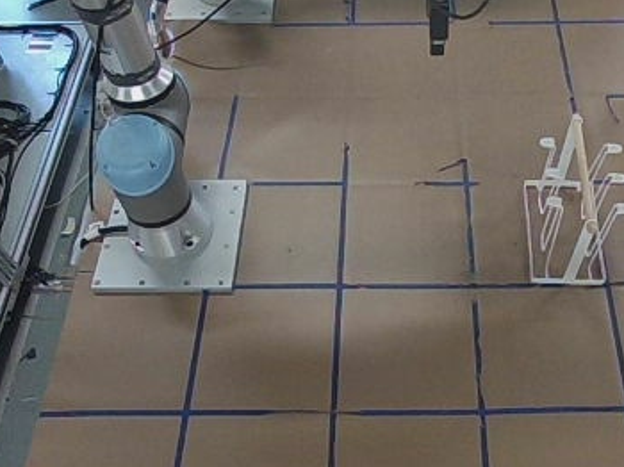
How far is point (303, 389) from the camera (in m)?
1.082
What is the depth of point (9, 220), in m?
2.074
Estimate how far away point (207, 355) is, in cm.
111.6
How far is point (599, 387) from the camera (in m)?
1.078
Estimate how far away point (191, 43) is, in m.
1.468
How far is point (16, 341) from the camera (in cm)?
204.9
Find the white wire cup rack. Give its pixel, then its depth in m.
(571, 216), 1.237 m
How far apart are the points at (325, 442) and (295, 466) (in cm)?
5.8
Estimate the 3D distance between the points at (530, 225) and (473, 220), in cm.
10.7
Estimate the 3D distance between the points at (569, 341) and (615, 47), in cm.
77.9
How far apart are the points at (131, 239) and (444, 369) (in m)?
0.617
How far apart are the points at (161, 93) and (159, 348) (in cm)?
42.2
